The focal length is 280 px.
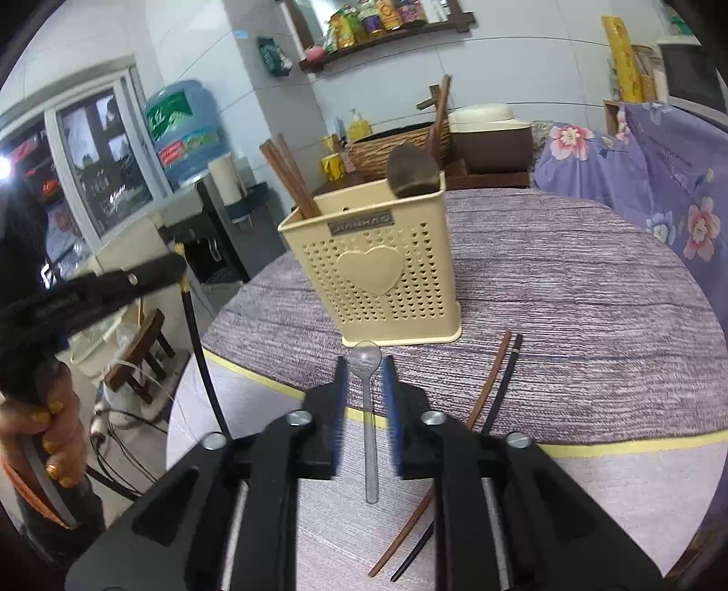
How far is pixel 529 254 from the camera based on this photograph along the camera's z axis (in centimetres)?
33.5

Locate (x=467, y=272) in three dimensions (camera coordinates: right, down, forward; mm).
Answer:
(135, -27, 351)

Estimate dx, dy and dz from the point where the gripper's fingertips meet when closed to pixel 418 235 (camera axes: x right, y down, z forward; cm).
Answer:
(4.0, -8.0, 7.6)

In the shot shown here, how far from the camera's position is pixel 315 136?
1.079 metres

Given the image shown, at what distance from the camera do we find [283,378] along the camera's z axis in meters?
0.304

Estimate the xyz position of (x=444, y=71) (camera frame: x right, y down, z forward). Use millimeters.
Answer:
(320, -895, 830)

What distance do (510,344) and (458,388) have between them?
70 millimetres

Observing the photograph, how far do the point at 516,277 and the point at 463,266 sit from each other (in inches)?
3.07

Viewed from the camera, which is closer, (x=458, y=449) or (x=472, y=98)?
(x=458, y=449)

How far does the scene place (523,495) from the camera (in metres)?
0.045

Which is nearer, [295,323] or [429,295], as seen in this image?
[429,295]

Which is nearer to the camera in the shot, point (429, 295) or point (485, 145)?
point (429, 295)

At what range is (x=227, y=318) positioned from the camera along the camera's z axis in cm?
45.2

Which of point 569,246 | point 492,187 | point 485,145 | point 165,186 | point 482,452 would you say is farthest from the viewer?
point 165,186

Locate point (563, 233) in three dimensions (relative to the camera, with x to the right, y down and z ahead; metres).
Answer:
(0.303, -0.091, 0.342)

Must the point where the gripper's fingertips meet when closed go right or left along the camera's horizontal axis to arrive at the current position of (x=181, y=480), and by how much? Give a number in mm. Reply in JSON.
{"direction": "left", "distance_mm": 48}

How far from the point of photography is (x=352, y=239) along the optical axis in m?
0.221

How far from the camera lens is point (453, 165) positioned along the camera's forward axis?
2.606 ft

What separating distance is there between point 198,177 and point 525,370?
40.82 inches

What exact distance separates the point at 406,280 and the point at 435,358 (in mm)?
85

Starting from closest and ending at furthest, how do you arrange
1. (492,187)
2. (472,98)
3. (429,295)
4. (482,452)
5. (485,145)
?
(482,452)
(429,295)
(485,145)
(492,187)
(472,98)

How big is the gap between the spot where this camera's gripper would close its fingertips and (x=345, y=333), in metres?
0.177

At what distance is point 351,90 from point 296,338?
1.157 meters

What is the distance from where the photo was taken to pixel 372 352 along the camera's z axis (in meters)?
0.131

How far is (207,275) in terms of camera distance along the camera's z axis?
1.058 metres

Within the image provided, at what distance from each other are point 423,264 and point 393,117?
1.100 metres

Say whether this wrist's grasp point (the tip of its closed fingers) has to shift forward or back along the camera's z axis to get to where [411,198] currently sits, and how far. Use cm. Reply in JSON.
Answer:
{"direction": "forward", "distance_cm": 5.7}
